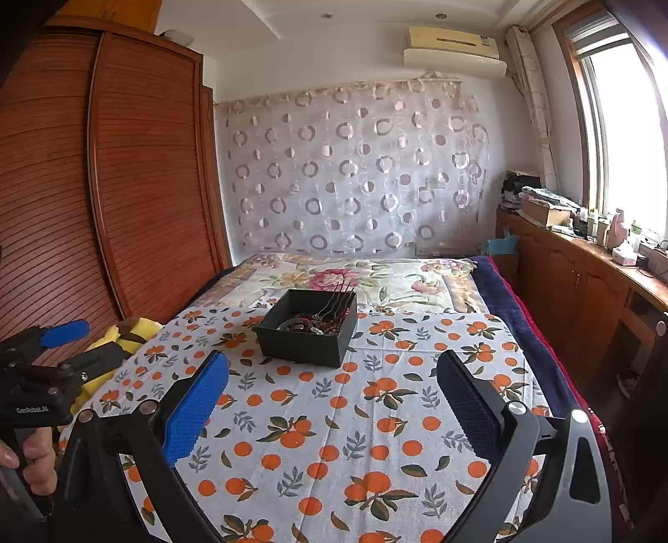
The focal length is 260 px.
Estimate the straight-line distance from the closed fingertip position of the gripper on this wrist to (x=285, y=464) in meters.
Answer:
0.18

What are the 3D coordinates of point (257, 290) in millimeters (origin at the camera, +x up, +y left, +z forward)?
(-41, 357, 1184)

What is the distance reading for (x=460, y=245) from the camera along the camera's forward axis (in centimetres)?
201.0

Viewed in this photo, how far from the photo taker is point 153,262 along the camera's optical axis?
36.07 inches

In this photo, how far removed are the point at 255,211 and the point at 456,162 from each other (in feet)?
5.96

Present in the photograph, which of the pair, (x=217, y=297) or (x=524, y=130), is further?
(x=524, y=130)

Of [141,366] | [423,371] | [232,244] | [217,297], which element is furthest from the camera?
[232,244]

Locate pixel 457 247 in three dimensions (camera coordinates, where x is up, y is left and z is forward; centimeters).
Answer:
(29.6, -107.2, 202.2)

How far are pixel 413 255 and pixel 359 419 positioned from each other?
2052mm

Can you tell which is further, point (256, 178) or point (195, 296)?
point (256, 178)

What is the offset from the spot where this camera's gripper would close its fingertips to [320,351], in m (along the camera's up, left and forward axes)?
(-0.058, 0.017, 0.213)

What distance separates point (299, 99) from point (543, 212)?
6.719ft

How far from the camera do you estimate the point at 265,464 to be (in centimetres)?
21.2

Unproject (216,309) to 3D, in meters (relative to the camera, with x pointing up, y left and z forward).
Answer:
(-0.061, 0.260, 0.532)

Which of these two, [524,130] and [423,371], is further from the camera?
[524,130]

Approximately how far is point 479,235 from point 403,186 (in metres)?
0.79

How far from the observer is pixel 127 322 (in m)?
0.54

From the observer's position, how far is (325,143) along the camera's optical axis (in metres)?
1.90

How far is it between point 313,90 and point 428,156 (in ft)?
3.63

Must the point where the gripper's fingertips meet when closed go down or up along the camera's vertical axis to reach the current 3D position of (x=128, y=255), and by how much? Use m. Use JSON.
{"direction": "up", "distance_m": 0.139}

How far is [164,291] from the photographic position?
0.99 meters

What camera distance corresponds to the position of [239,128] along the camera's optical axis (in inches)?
75.90

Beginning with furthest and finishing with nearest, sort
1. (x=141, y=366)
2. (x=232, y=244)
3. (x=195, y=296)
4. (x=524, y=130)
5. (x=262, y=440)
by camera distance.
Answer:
(x=232, y=244), (x=524, y=130), (x=195, y=296), (x=141, y=366), (x=262, y=440)

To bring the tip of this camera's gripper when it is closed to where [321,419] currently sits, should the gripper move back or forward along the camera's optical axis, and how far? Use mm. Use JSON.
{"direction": "forward", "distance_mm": 139}

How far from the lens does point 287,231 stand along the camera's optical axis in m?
2.27

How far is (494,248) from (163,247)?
2005 millimetres

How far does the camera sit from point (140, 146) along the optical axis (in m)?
0.75
